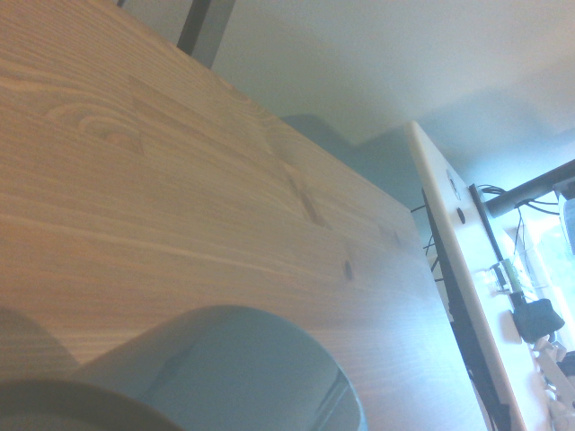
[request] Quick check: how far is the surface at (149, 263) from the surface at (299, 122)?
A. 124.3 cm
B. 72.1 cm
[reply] B.
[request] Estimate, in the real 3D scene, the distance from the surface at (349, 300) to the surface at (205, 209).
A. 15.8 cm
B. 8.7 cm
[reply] A.
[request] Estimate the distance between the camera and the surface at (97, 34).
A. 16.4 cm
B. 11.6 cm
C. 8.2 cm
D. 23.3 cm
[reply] D.
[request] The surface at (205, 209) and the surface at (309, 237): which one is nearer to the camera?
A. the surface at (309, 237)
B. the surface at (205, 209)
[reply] B.
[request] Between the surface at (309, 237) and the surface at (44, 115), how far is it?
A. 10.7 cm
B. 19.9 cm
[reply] B.
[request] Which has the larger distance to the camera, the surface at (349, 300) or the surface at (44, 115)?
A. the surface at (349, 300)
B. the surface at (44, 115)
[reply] A.
